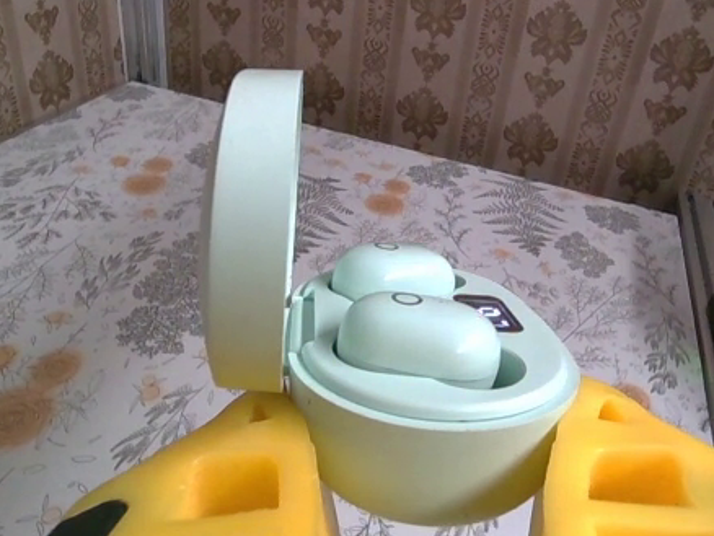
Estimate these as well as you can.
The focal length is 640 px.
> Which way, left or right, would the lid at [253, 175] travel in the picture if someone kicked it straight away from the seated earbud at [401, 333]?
Left.
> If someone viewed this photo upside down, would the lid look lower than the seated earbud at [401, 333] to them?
Yes.
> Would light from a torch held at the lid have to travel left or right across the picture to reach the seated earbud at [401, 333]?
Right.
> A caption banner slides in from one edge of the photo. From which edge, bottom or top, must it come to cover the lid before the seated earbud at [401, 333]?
Top.
